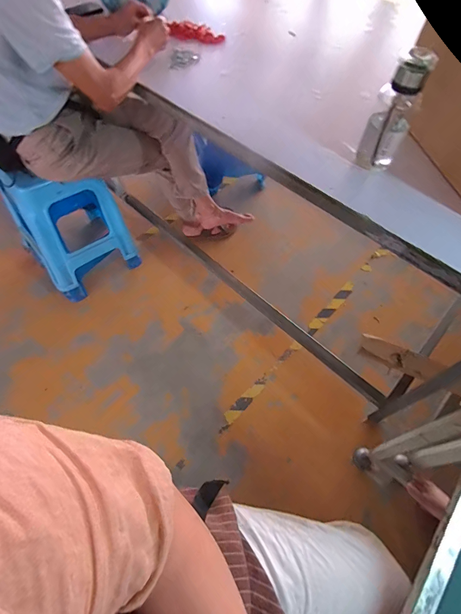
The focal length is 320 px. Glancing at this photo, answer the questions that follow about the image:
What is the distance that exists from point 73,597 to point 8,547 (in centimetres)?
4.8

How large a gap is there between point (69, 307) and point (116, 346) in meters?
0.303

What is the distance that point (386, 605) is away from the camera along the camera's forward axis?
1.336 ft

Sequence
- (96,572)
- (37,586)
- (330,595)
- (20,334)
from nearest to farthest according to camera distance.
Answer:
(37,586), (96,572), (330,595), (20,334)

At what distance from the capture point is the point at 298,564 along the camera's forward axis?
16.36 inches

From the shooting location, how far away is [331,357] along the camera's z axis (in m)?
1.307

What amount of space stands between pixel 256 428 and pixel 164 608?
96.9cm

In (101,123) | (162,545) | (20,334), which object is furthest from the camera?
(20,334)

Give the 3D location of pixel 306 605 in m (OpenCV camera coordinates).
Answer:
(0.091, 0.357, 0.388)

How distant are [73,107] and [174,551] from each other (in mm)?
1115

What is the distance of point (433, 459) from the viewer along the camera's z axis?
98.7 cm

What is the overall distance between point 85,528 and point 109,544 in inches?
0.97

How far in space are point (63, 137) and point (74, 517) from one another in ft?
3.461

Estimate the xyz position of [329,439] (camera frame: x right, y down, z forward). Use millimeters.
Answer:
(370, 496, 1218)

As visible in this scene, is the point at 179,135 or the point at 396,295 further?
the point at 396,295

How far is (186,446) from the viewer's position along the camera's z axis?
1151 millimetres

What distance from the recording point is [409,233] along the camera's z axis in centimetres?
73.3

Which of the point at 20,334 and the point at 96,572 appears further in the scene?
the point at 20,334

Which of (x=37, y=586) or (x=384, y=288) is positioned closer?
(x=37, y=586)

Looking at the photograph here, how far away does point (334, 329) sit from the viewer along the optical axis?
56.99 inches

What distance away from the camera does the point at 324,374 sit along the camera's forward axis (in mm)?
1303

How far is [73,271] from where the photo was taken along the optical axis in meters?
1.315

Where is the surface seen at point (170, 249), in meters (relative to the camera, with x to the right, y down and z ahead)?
(-0.275, -0.268, 1.502)
